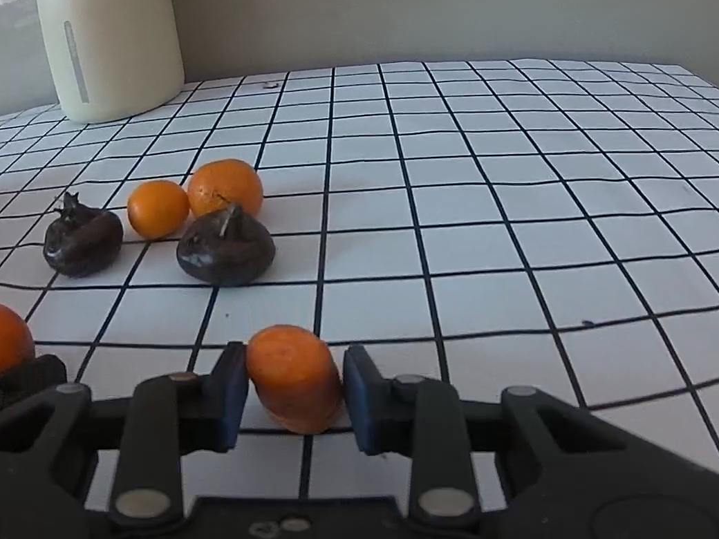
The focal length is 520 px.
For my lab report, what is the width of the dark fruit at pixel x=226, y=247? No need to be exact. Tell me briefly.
4 cm or so.

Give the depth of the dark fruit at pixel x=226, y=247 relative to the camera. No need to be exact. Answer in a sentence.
It's 22 cm away.

